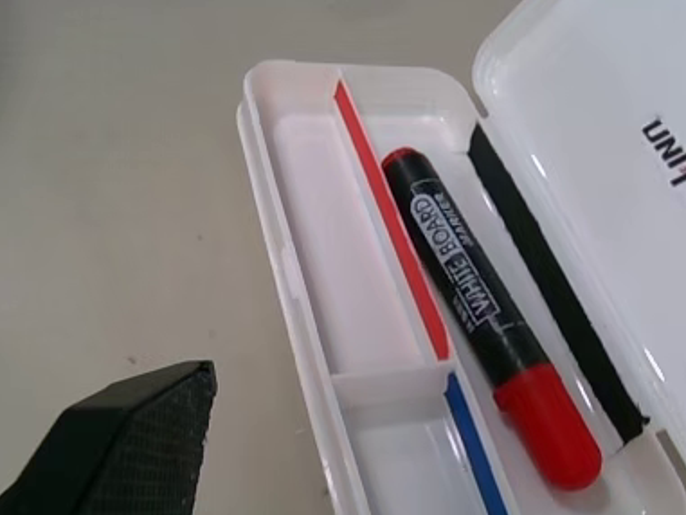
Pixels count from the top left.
Which of these two is further from the camera: the surface at (x=132, y=506), the surface at (x=514, y=173)? Answer: surface at (x=514, y=173)
What's farther from the viewpoint: the surface at (x=22, y=85) or the surface at (x=620, y=341)? Answer: surface at (x=22, y=85)
Give the depth of the surface at (x=463, y=114) relative to the camera. Answer in meters. Round it. Number only. Answer: 0.28
